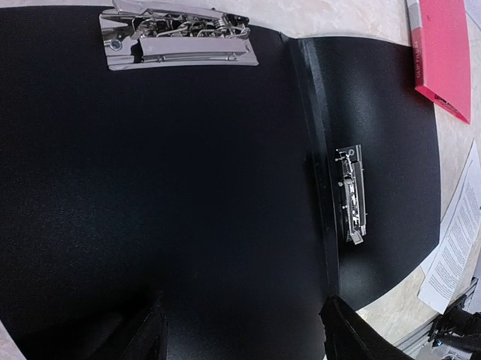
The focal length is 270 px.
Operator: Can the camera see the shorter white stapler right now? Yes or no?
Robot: no
Operator: Where in the image can you see a metal clip?
Robot: (179, 37)
